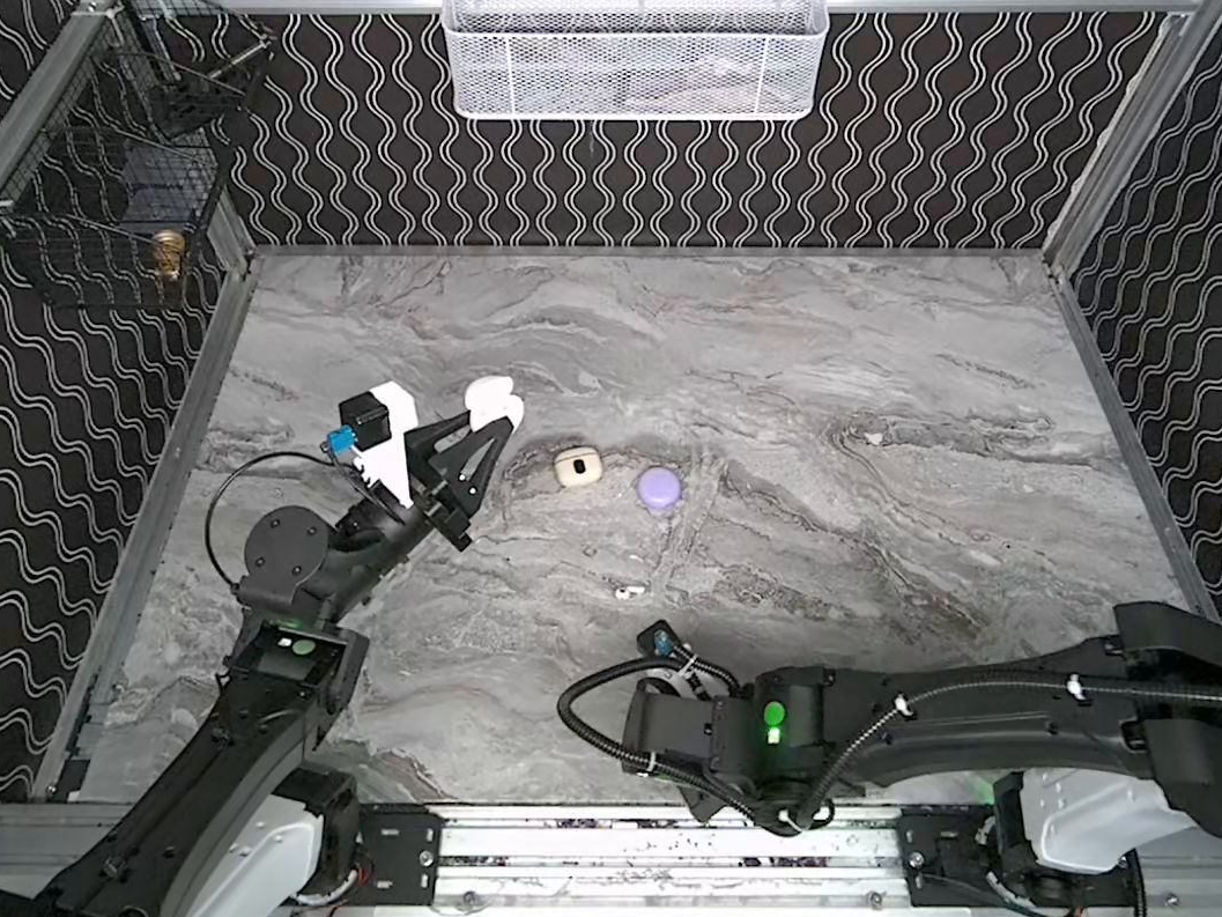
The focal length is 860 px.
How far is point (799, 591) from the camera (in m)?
0.918
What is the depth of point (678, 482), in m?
0.987
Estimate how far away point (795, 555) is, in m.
0.947
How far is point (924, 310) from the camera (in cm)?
117.4
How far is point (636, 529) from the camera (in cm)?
96.6
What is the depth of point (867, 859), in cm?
77.2
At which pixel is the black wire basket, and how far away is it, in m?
(106, 186), 0.955 m
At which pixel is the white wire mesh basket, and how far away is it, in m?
(554, 46), 1.038 m
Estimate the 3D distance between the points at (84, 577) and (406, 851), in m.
0.464
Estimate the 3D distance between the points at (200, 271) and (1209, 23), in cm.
127.3
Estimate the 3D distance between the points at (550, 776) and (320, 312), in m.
0.660
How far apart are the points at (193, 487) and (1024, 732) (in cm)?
88.6
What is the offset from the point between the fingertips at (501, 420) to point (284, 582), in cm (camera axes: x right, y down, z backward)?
-12.5, 9.4, 15.2
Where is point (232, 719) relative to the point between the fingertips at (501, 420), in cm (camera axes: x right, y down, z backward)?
-15.5, 18.1, 16.1
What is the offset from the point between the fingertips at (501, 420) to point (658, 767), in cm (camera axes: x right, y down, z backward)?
12.4, 23.2, 11.9
